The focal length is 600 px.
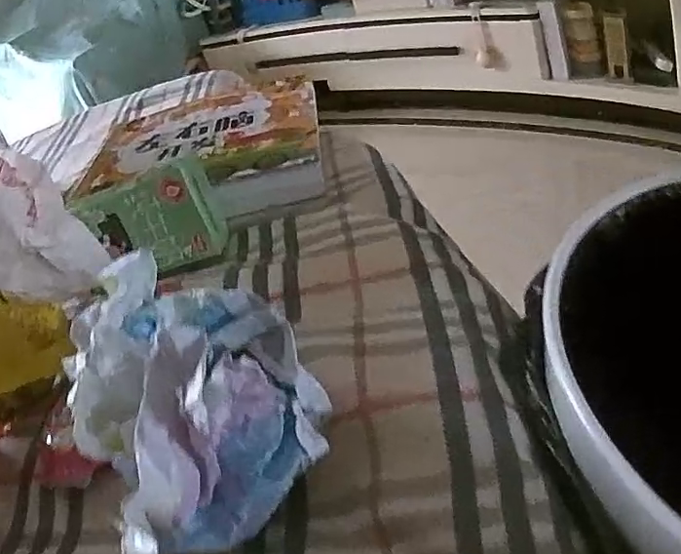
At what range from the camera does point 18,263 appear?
0.707ft

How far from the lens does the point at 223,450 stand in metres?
0.139

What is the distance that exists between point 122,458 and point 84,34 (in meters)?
1.848

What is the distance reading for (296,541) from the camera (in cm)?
14.5

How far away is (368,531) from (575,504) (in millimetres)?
53

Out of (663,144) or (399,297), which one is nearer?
(399,297)

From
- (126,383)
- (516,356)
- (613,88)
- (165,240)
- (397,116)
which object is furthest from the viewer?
(397,116)

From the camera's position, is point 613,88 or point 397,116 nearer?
point 613,88

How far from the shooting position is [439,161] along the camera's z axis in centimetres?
142.1

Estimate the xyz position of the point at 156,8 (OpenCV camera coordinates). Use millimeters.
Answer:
(-526, -897, 1754)

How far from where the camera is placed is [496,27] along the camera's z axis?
139.9 centimetres

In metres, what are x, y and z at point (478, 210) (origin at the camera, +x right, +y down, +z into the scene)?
(0.289, -0.145, 1.224)

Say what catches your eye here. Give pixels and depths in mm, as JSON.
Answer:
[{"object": "crumpled white-and-blue plastic wrapper", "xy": [211, 417], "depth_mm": 137}]

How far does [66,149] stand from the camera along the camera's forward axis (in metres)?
0.514

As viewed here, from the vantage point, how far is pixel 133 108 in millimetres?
559

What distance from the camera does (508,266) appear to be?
3.488 ft

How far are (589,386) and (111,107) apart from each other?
1.892 ft

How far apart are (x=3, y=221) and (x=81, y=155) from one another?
0.292 m
